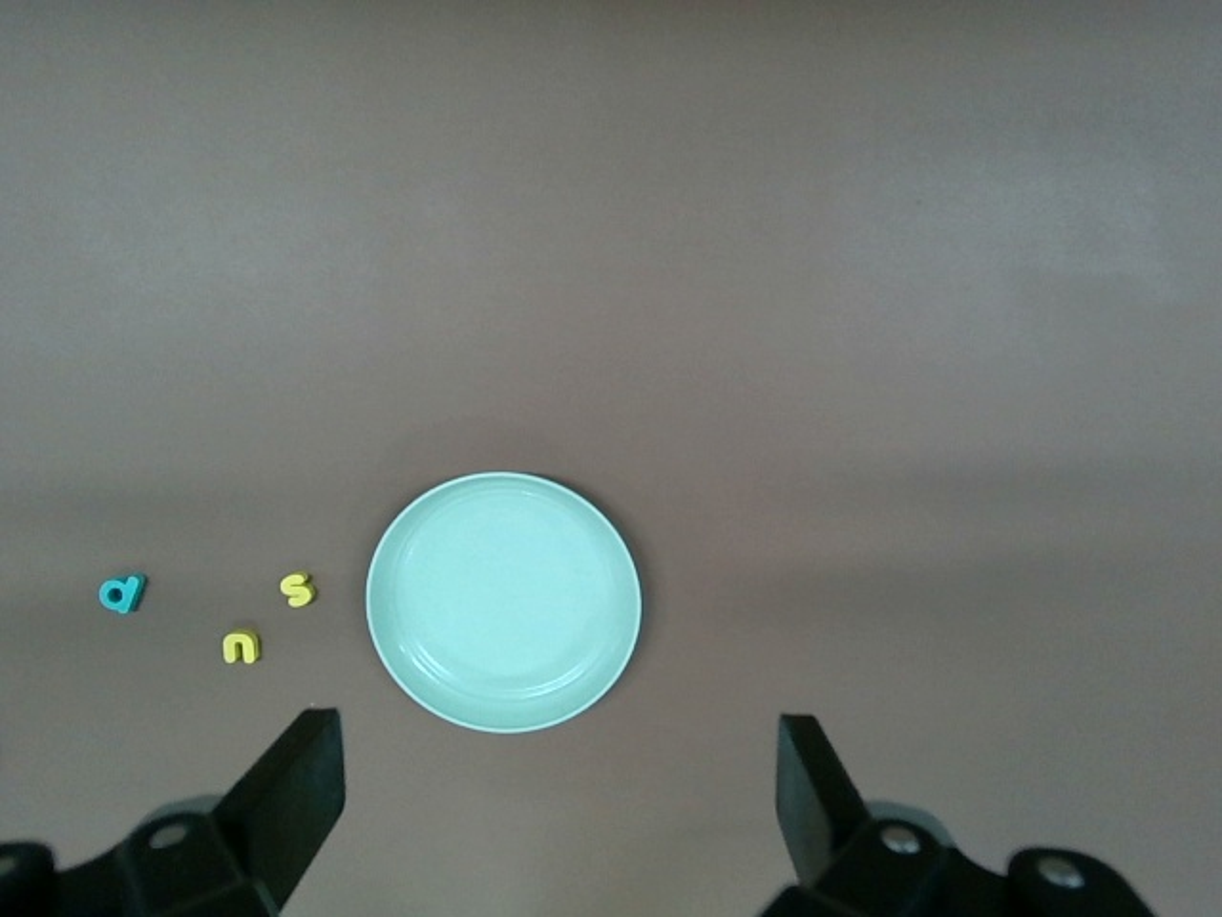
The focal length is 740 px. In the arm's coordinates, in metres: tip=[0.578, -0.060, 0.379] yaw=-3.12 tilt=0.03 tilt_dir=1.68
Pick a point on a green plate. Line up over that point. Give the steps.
Green plate: pixel (506, 602)
Spot straight below the gripper: (593, 465)
Error right in the picture ≈ -0.067 m
Error up in the picture ≈ -0.103 m
Picture right, in the arm's axes = (cos(yaw), sin(yaw)) = (cos(-3.12), sin(-3.12)) = (-1.000, -0.022)
Picture up, in the arm's axes = (-sin(yaw), cos(yaw)) = (0.022, -1.000)
Move = error right × picture right + error up × picture up = -0.067 × (-1.000, -0.022) + (-0.103) × (0.022, -1.000) = (0.065, 0.104) m
Goal = tip + move = (0.578, -0.060) + (0.065, 0.104) = (0.643, 0.044) m
Length of the move = √(0.065² + 0.104²) = 0.123 m
Lined up before moving (within 0.02 m)? 0.123 ≥ 0.02, so no
